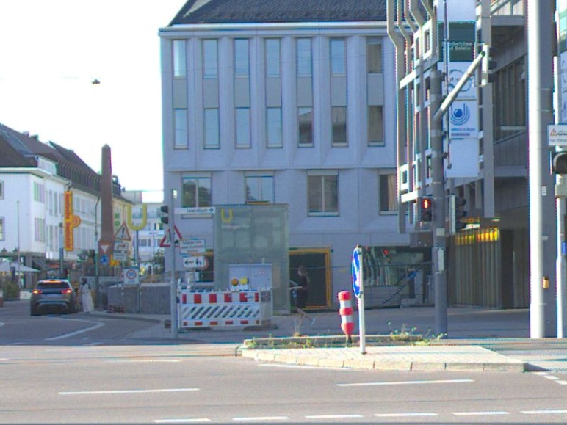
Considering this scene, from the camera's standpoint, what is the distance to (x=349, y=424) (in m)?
21.8

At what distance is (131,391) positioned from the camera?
26.2 metres

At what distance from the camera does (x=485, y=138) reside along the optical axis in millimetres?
66797

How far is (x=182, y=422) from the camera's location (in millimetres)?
22239

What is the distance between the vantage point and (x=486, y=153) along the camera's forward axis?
66771 mm

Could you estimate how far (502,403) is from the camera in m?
24.3

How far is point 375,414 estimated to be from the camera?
22.9 metres
